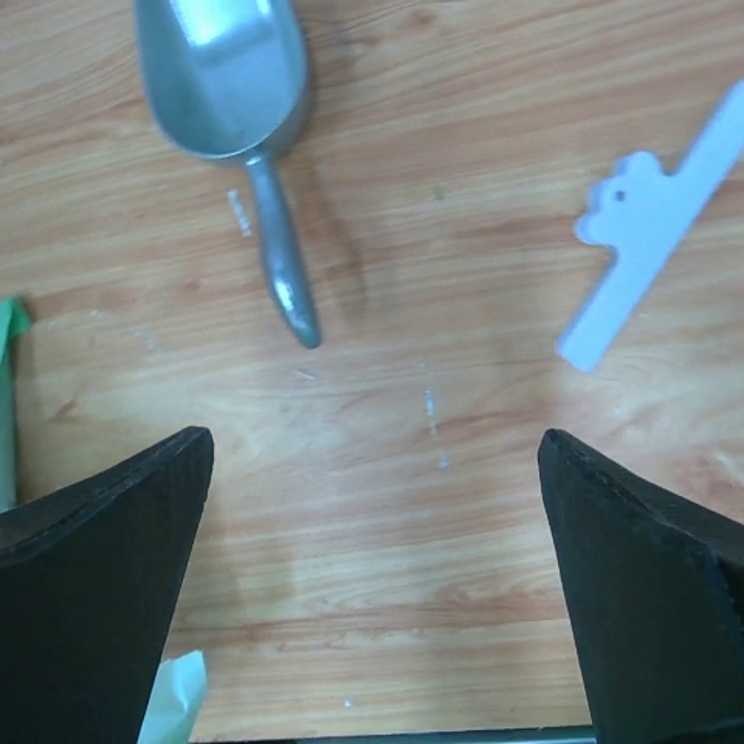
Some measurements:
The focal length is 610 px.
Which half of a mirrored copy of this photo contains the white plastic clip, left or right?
Left

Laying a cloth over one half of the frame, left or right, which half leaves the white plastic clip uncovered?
Left

